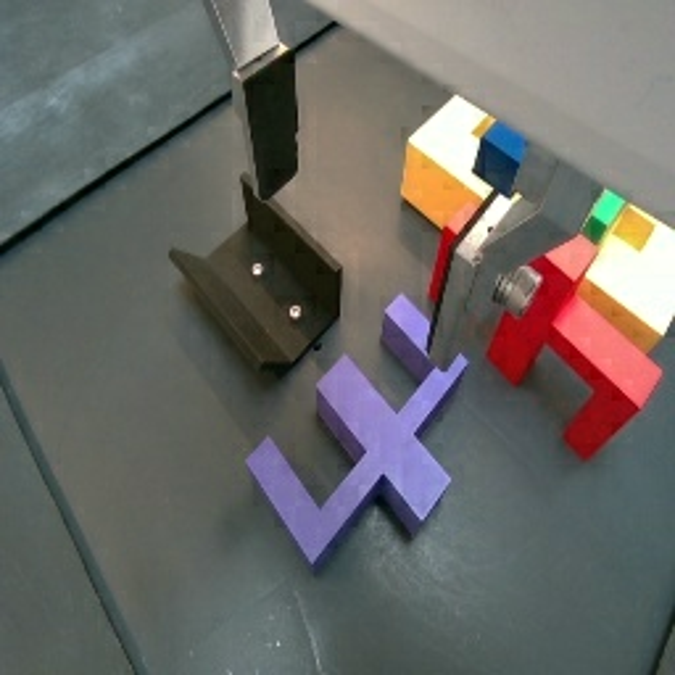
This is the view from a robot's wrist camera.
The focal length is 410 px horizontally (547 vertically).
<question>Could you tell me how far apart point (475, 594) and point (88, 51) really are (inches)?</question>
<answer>About 20.1 in.</answer>
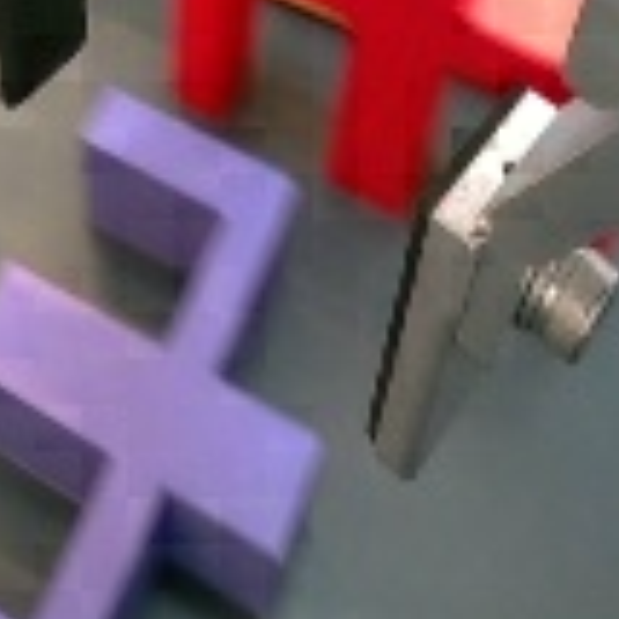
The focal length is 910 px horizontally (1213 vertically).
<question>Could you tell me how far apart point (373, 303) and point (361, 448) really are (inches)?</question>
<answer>About 1.7 in.</answer>
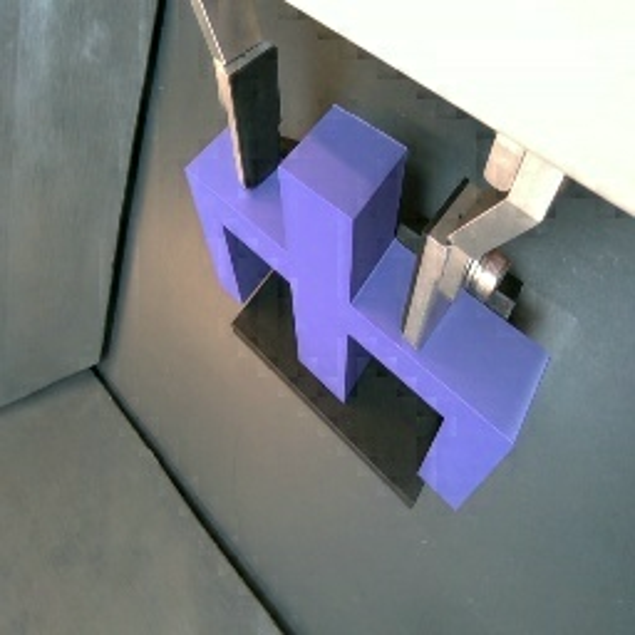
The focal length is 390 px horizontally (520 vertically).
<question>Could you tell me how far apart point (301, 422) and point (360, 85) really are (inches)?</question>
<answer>About 6.1 in.</answer>
